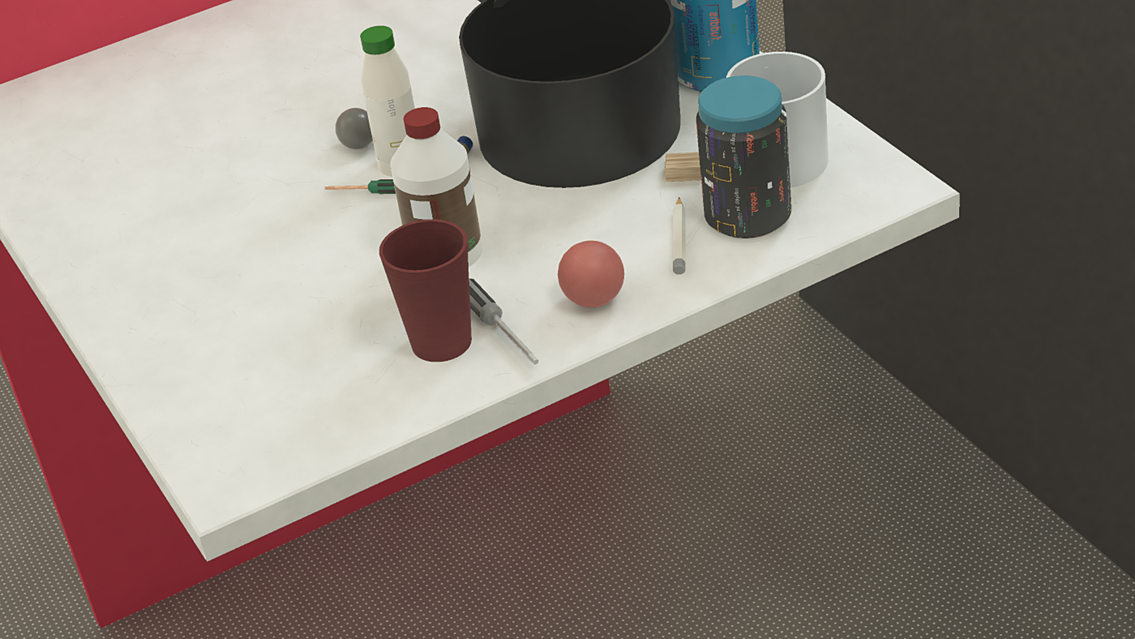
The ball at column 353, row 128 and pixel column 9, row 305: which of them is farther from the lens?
Pixel column 9, row 305 is the farther one.
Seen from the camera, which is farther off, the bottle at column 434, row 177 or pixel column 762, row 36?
Pixel column 762, row 36 is more distant.
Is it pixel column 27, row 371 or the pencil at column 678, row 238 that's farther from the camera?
I'd go with pixel column 27, row 371.
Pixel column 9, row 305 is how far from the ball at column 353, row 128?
It comes to 57 centimetres.
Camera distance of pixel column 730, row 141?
The depth is 176 centimetres.
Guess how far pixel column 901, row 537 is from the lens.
The depth is 260 centimetres.
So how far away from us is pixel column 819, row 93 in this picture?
Around 184 centimetres.
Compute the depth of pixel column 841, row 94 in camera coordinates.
About 266 centimetres from the camera.
